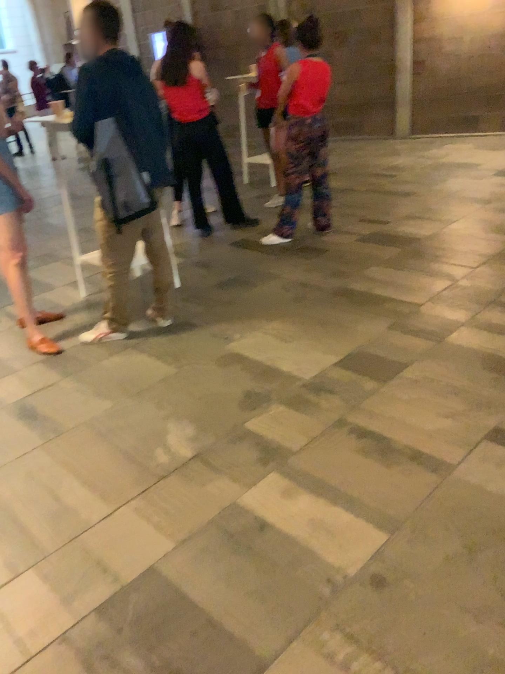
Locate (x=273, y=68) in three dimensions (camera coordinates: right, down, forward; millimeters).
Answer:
(172, -2022, 4344)

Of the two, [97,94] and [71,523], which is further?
[97,94]

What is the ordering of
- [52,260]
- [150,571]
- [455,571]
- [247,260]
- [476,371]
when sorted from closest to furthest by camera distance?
[455,571] < [150,571] < [476,371] < [247,260] < [52,260]

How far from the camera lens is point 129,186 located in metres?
2.80

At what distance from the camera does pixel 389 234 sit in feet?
14.5

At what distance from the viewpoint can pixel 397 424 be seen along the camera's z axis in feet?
7.48

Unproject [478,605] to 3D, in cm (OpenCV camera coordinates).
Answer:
(61, 74, 151)

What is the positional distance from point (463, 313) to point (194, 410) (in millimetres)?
1608

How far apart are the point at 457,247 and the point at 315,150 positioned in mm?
1334

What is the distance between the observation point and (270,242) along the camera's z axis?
14.7 feet

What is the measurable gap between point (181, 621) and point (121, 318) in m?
1.98

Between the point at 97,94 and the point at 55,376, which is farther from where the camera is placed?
the point at 55,376

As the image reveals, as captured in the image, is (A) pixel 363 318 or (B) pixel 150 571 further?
(A) pixel 363 318

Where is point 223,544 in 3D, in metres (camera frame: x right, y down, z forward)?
(-0.09, 0.69, 1.80)

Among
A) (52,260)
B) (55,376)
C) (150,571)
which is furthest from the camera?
(52,260)

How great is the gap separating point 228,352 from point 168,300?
0.76 m

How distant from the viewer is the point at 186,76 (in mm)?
4512

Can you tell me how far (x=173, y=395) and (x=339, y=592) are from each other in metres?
1.30

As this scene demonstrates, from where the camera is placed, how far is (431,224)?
4512mm

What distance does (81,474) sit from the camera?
220cm

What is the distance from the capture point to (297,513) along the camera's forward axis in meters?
1.89

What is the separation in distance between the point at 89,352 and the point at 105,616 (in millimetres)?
1782

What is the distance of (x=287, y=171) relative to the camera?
4.48 meters
